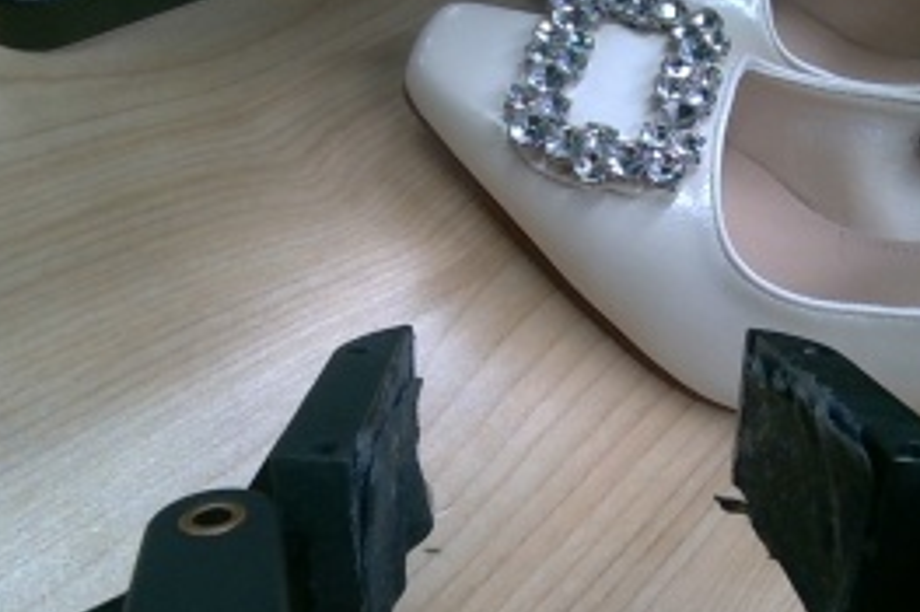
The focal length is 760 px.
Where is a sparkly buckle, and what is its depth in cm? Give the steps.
Location: (589, 155)
Edges: (527, 61), (708, 114)
Span in pixels = sqrt((708 - 527)**2 + (114 - 61)**2) = 189 px
True span ~ 3.9 cm
Depth = focal length * true span / span in pixels = 760 * 3.9 / 189 = 15.7 cm
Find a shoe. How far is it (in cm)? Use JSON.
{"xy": [774, 239], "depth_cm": 18.4}
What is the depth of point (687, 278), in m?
0.155
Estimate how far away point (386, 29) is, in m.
0.200
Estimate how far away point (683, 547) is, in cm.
16.8
